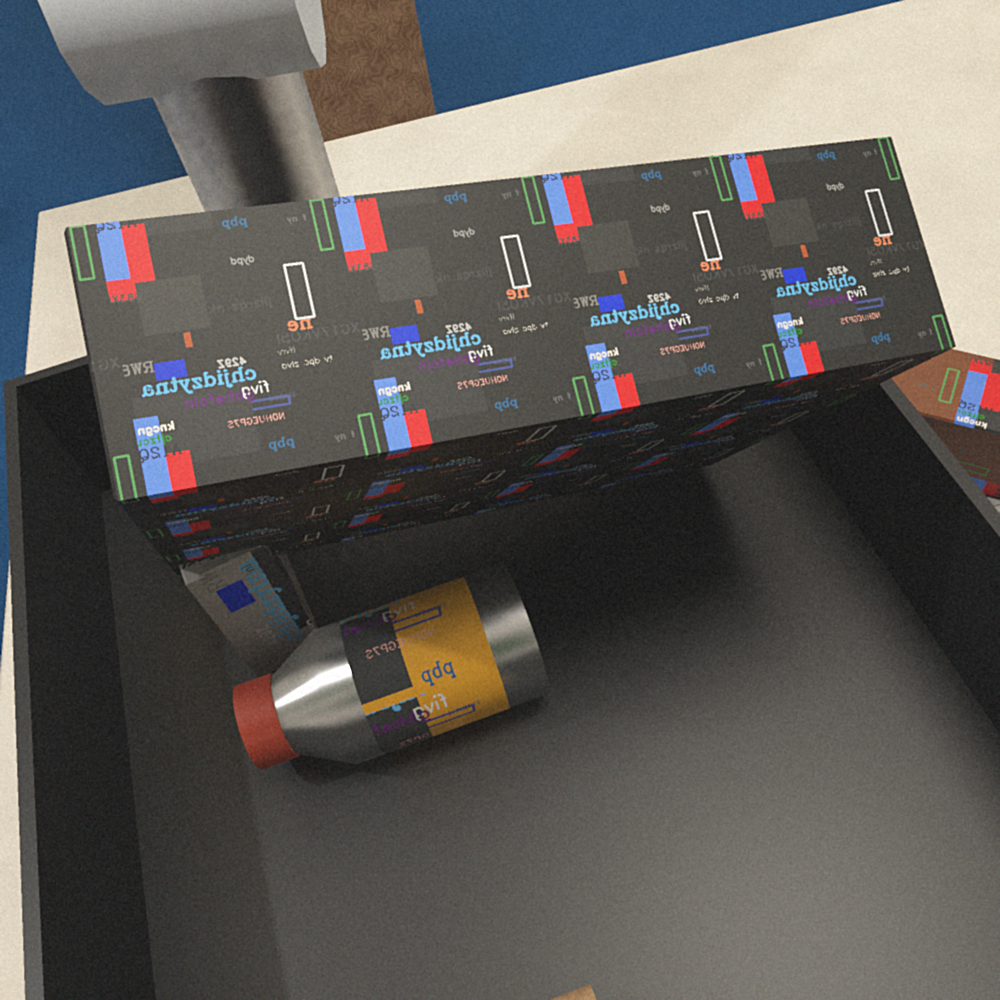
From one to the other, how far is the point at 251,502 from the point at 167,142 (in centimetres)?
224.5

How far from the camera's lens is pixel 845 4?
2195 millimetres

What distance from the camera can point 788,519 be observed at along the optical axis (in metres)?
0.381

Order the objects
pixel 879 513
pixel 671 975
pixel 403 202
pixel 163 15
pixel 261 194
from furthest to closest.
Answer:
pixel 261 194 → pixel 879 513 → pixel 163 15 → pixel 671 975 → pixel 403 202

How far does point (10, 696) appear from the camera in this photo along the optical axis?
38.3 centimetres

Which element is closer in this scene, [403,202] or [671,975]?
[403,202]

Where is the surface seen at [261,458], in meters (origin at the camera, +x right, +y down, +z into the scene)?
(-0.051, -0.009, 0.206)

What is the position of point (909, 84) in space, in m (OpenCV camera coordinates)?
(0.228, -0.231, 0.535)

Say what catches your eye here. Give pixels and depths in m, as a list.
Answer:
- box (489, 339): 0.224 m

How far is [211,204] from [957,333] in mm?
329

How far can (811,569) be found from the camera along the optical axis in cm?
36.8

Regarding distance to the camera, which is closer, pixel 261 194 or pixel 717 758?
pixel 717 758

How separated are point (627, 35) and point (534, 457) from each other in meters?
2.248

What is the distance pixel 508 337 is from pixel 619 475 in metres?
0.140

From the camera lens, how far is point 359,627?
323mm

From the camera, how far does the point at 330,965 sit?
0.308m

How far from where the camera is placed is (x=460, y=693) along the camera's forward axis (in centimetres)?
31.6

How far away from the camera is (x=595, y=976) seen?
0.975ft
